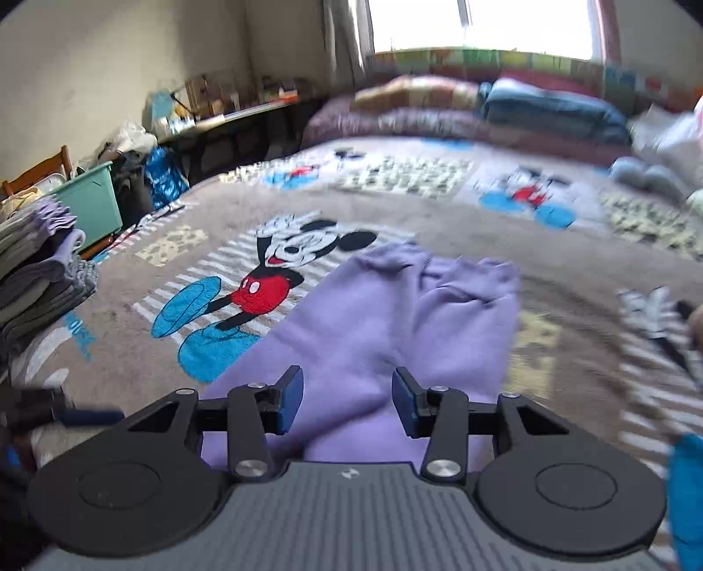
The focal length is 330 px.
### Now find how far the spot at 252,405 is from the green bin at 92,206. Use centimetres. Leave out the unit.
142.1

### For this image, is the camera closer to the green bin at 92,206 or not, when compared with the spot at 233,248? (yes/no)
No

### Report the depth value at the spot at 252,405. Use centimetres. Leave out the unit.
8.4

